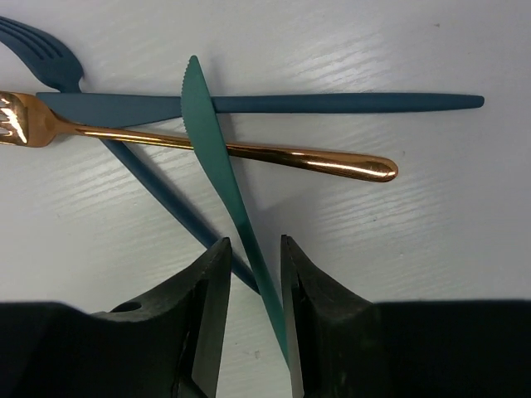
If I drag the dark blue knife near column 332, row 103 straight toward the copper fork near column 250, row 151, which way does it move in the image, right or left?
Left.
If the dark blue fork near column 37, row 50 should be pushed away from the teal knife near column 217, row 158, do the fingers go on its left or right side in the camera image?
Right.
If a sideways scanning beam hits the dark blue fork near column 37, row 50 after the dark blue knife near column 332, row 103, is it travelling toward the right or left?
Left.
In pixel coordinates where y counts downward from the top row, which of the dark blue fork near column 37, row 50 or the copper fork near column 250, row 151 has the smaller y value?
The dark blue fork.
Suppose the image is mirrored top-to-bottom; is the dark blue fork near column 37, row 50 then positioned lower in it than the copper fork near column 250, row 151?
Yes.
